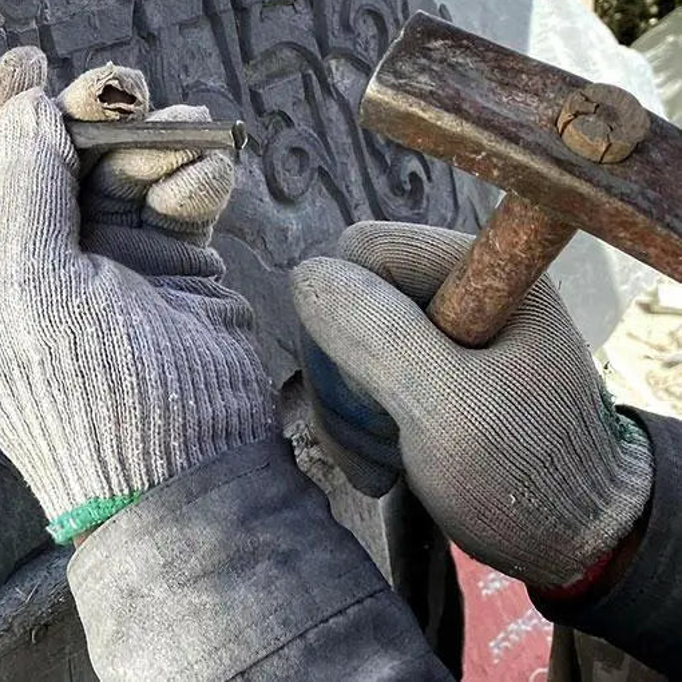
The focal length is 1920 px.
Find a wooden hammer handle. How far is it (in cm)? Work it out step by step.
Location: (498, 270)
Endpoints: (448, 334), (544, 211)
Span in pixels = sqrt((544 - 448)^2 + (334 - 211)^2) = 156 px
True span: about 5.9 cm
Distance = focal length * true span / span in pixels = 1920 * 5.9 / 156 = 72.6 cm
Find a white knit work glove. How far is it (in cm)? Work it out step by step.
Location: (96, 313)
Endpoints: (4, 56), (153, 486)
Span in pixels = sqrt((153 - 4)^2 + (486 - 56)^2) = 455 px
True span: about 17.0 cm
Distance = focal length * true span / span in pixels = 1920 * 17.0 / 455 = 71.7 cm
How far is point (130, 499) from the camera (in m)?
0.698
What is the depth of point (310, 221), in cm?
104.3
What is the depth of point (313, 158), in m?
1.056
